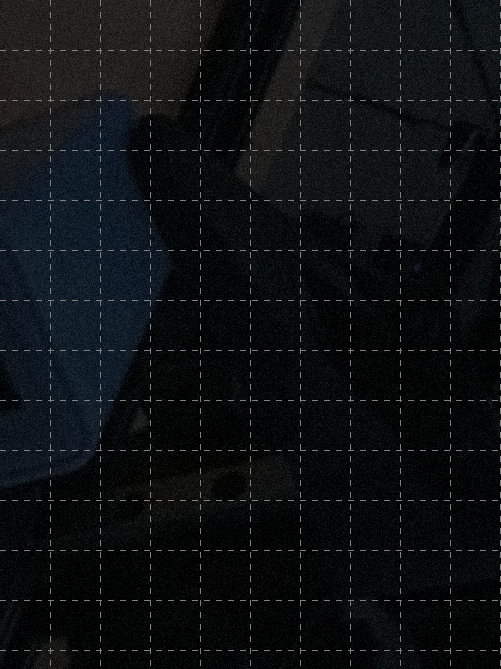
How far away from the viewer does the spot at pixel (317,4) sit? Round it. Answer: Roughly 27 inches.
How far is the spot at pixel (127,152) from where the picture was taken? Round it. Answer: Roughly 5 inches.
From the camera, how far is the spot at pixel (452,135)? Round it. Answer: Roughly 44 inches.
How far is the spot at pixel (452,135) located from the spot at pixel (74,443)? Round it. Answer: Roughly 43 inches.
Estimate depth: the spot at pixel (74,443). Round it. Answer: Roughly 4 inches.
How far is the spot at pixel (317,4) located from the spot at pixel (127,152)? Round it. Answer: Roughly 24 inches.
